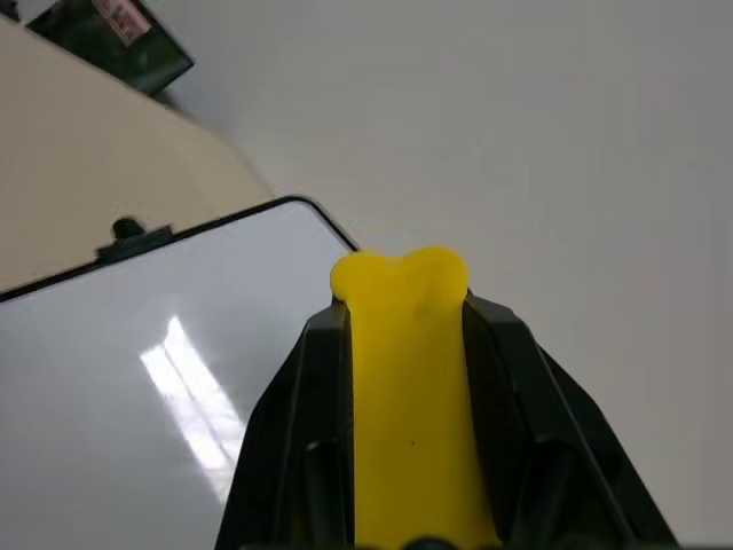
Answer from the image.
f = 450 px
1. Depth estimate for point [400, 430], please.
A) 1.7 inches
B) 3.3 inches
B
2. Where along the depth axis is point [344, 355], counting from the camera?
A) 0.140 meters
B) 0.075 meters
B
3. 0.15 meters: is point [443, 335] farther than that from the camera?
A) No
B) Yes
A
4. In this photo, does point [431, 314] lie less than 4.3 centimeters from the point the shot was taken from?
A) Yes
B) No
B
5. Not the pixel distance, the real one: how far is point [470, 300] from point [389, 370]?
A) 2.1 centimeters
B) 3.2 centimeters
A
